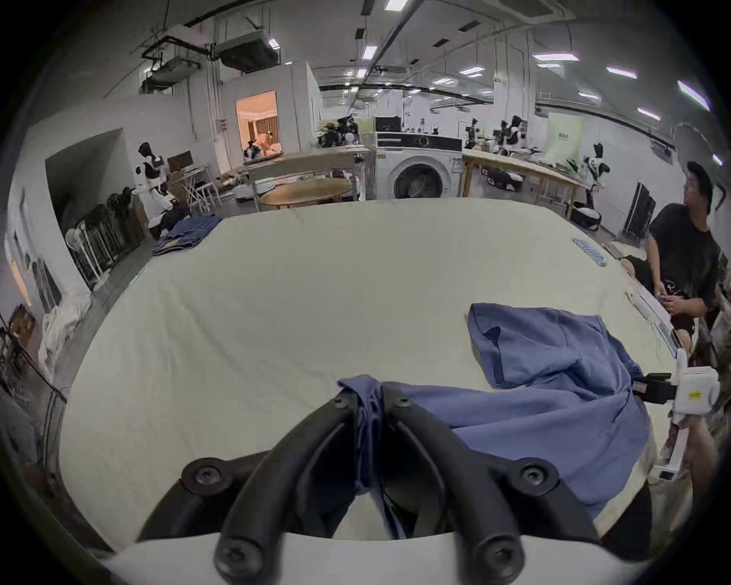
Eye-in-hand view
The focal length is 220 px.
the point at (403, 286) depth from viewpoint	412 millimetres
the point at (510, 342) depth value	275 millimetres
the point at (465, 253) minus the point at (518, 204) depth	-385 millimetres
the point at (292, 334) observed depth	327 millimetres
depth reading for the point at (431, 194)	1368 millimetres
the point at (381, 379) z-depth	269 millimetres
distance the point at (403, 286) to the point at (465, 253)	218 millimetres
